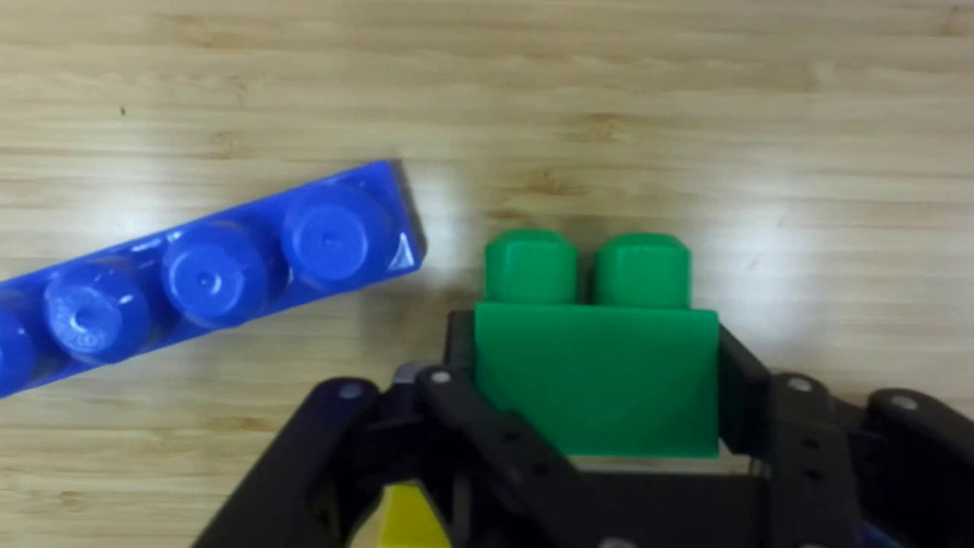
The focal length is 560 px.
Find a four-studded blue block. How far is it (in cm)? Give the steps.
Position in the image: (319, 240)
Edges: (182, 225), (214, 329)
Apparent size = sqrt((214 - 182)^2 + (329 - 225)^2) = 109 px
Actual size ≈ 2.7 cm
Depth = focal length * actual size / apparent size = 560 * 2.7 / 109 = 13.9 cm
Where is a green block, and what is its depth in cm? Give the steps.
Position in the image: (603, 370)
Edges: (475, 345), (717, 345)
Apparent size = 717 - 475 = 242 px
Actual size ≈ 6.2 cm
Depth = focal length * actual size / apparent size = 560 * 6.2 / 242 = 14.3 cm
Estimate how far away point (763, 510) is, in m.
0.086
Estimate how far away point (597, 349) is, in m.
0.142
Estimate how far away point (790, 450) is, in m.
0.094
